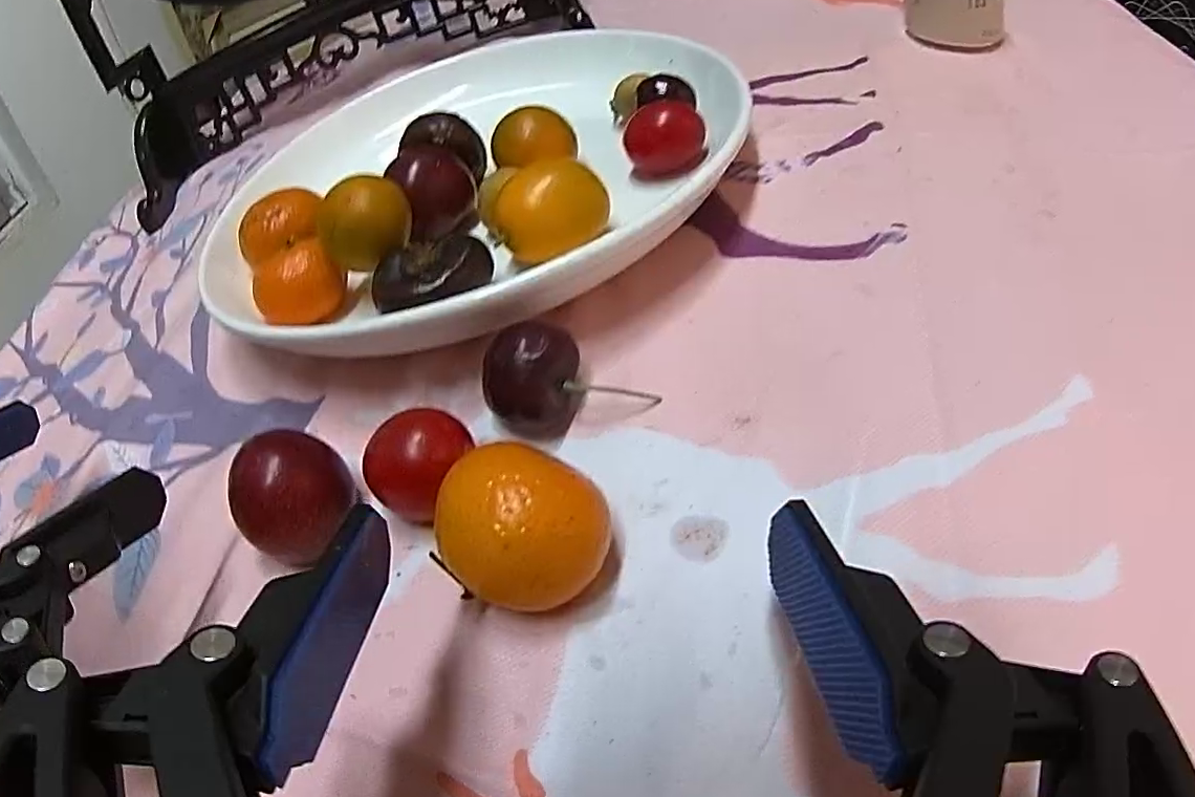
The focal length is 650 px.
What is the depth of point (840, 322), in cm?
18.4
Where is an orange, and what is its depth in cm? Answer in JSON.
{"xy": [519, 520], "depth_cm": 12.8}
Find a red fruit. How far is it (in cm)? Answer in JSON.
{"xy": [291, 492], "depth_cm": 15.5}
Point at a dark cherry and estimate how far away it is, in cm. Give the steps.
Pixel: (420, 274)
Opposite edges: (371, 285), (491, 255)
Apparent size = √((491 - 371)² + (285 - 255)²) = 124 px
Real size ≈ 4.2 cm
Distance = focal length × real size / apparent size = 650 × 4.2 / 124 = 22.0 cm
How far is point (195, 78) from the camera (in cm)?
43.1
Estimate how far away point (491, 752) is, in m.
0.121
